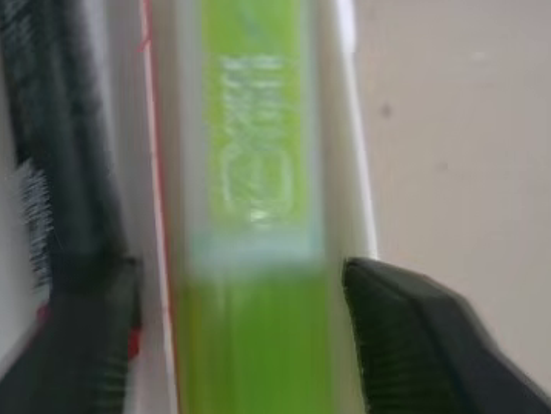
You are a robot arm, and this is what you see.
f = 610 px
how far away is point 68,34 from the camera in this shot About 10.9 centimetres.
What's the distance from my viewpoint to point 157,299? About 10.8 centimetres.
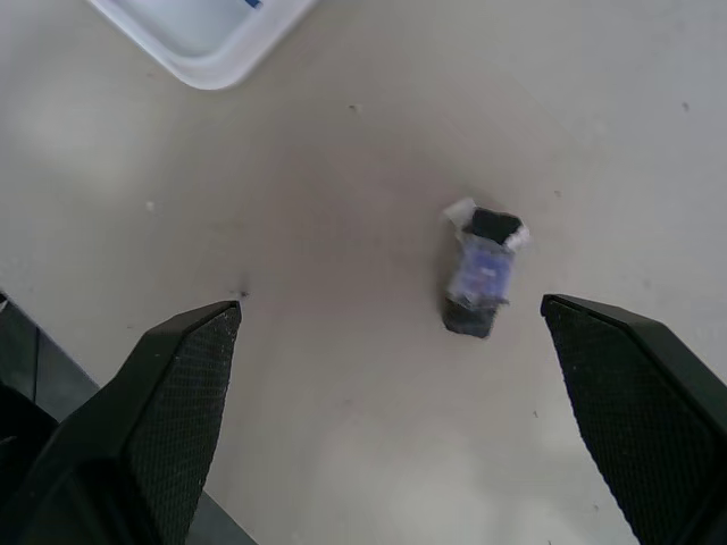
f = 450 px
how far away is point 250,295 from the camera in this shot About 16.0 centimetres.
What's the distance from my viewpoint to point 616,321? About 7.8 centimetres.
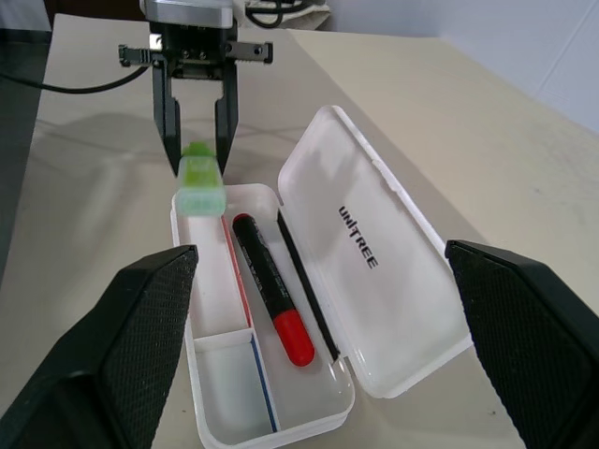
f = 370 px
how far away is point 362,362 from the camera in this shot About 22.5 centimetres.
What's the distance from my viewpoint to point 206,369? About 21.8 centimetres.
